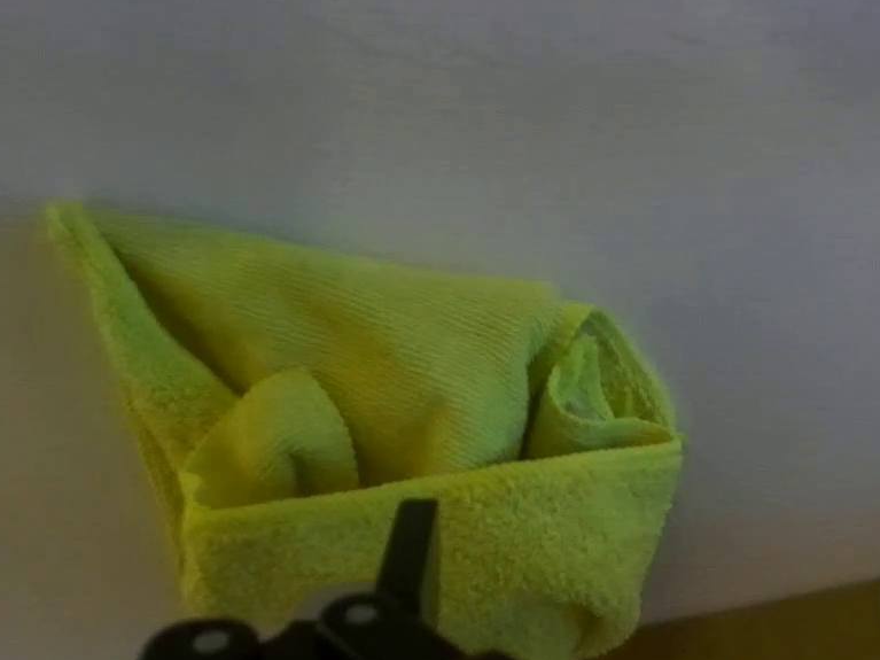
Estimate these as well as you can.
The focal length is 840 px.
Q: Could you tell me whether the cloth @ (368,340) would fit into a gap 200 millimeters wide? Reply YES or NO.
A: YES
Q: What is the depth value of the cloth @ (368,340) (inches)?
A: It's roughly 8.9 inches from the lens.
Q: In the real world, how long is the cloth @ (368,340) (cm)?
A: Approximately 16.2 centimeters.
